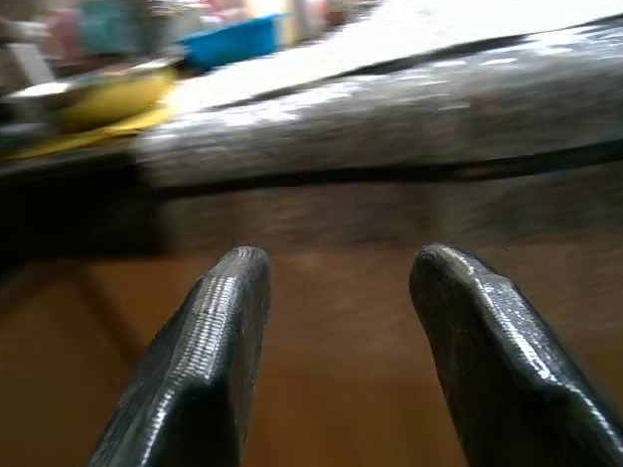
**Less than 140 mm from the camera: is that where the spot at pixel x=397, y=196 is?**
No.

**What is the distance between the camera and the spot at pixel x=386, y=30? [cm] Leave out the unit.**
25.0

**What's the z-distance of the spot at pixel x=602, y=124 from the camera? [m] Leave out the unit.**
0.192

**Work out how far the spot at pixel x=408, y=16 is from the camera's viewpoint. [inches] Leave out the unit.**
9.6

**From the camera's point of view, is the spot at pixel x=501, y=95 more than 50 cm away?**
No.

